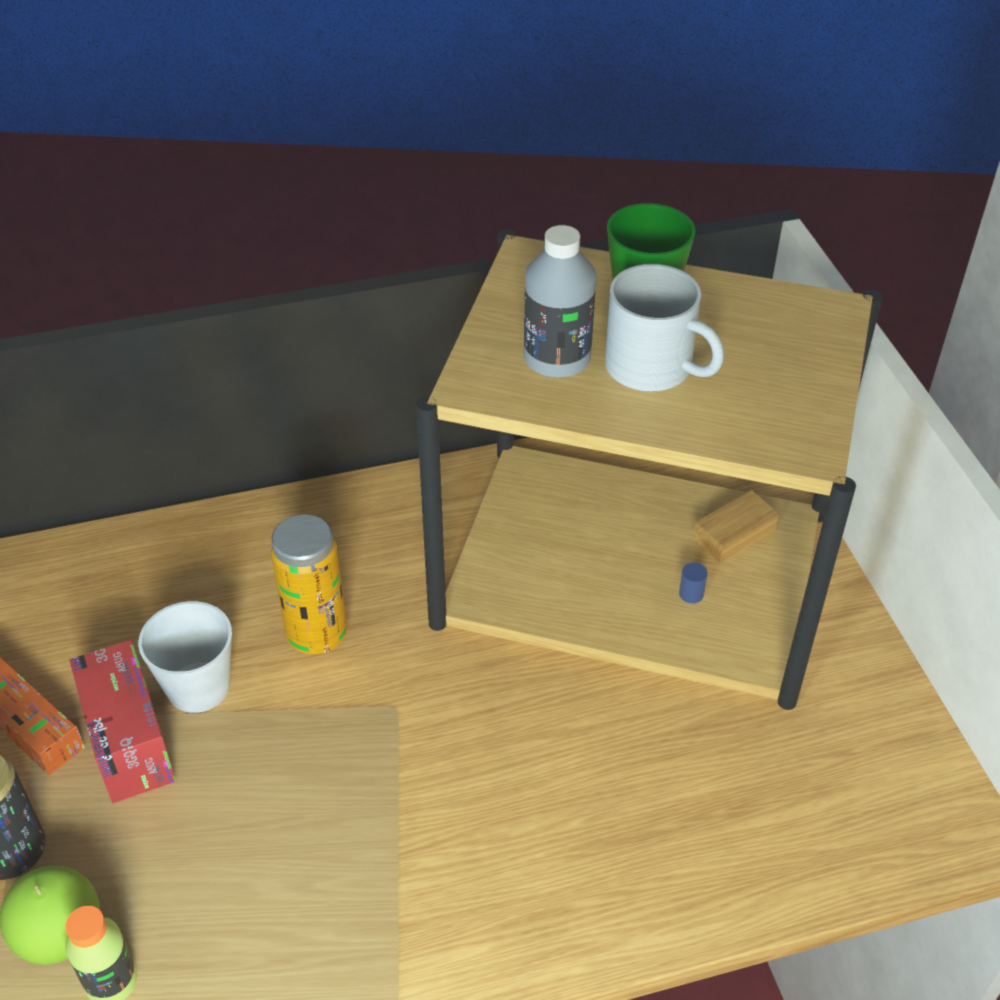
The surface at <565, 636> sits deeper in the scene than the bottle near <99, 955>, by 0.31 m.
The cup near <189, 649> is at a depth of 1.40 m.
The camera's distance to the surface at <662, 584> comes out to 1.47 m.
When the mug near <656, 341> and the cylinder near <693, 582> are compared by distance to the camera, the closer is the mug.
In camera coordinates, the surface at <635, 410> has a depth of 1.22 m.
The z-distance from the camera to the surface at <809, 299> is 1.33 m.
